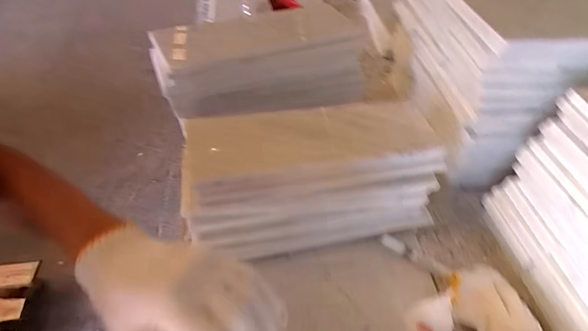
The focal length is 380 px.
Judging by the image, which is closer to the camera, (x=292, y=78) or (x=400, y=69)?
(x=292, y=78)

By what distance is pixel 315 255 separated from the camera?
499 mm

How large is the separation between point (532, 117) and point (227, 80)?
429 mm

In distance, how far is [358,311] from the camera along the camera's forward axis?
1.498ft

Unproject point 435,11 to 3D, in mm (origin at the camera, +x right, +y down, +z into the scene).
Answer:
(220, -238, 584)

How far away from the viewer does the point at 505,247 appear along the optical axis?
0.501m

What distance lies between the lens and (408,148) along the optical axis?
460 millimetres

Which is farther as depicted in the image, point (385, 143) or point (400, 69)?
point (400, 69)

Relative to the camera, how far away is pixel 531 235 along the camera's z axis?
0.464 m

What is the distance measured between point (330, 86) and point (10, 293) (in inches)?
46.03

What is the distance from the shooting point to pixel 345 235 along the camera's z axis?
509mm

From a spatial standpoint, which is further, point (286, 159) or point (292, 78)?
point (292, 78)

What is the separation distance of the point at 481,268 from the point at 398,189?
0.145 metres

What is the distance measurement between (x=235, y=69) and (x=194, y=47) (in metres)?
0.070

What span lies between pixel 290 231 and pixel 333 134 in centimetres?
13.4

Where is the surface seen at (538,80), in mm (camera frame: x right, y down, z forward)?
(310, -107, 477)

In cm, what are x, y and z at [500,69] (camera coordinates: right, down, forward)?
(25.1, -11.7, 45.9)

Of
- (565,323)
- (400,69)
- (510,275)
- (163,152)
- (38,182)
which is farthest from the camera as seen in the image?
(163,152)

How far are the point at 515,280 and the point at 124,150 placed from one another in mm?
1755

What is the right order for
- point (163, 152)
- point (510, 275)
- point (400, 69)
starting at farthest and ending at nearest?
point (163, 152) → point (400, 69) → point (510, 275)

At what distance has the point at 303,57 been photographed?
57.0 centimetres

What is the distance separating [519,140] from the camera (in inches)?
21.24

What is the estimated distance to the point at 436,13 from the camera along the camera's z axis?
58.3 centimetres
